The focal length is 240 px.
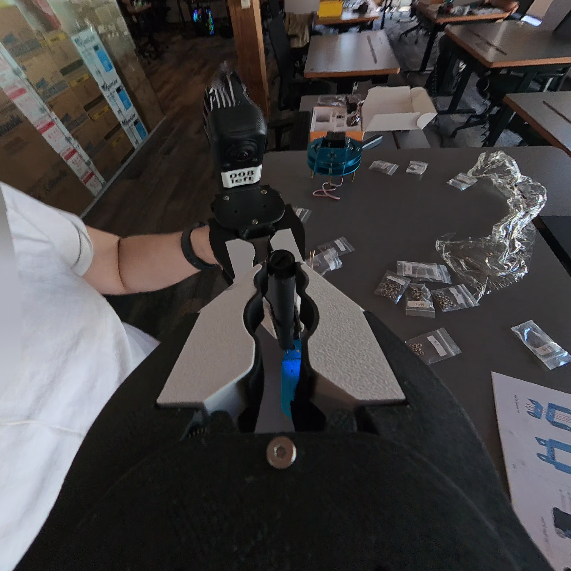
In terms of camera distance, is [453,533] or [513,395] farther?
[513,395]

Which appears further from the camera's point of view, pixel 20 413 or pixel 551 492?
pixel 551 492

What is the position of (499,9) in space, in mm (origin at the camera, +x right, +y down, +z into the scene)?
(2400, -3098, 2691)

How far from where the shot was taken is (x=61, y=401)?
0.225 metres

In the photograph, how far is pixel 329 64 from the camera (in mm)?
2049

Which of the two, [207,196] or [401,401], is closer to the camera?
[401,401]

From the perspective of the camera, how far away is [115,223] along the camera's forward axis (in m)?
2.267

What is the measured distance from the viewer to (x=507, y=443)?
274 mm

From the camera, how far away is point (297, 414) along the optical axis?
304 mm

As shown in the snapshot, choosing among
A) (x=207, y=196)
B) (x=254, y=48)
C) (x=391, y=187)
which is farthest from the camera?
(x=254, y=48)

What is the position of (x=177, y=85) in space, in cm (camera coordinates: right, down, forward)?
(-197.1, -366.6, 439.1)

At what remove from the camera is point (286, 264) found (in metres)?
0.140

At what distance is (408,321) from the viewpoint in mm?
370

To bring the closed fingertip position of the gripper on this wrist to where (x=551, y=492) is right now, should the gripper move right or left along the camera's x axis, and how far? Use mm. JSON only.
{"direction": "right", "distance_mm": 274}

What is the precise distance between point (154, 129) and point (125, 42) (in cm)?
85.9

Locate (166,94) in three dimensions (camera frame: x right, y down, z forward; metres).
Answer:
(-2.055, -3.314, 4.155)

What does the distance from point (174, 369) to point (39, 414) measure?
0.241 meters

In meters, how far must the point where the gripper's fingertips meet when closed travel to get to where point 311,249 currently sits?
0.324

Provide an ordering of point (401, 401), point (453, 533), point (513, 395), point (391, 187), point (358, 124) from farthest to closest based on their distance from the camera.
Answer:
point (358, 124) > point (391, 187) > point (513, 395) > point (401, 401) > point (453, 533)

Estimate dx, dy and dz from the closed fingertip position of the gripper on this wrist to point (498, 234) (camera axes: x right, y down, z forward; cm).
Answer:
(37.4, -7.6, 26.7)

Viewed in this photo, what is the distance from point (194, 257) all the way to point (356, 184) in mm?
429

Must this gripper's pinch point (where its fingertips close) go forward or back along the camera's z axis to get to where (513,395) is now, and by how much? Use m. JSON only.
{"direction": "forward", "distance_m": 0.150}

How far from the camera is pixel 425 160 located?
61.2 cm

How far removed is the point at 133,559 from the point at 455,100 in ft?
13.531

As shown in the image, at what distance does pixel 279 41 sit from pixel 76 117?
2049 mm

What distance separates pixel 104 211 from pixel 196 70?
4332 millimetres

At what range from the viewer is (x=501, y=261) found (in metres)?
0.411
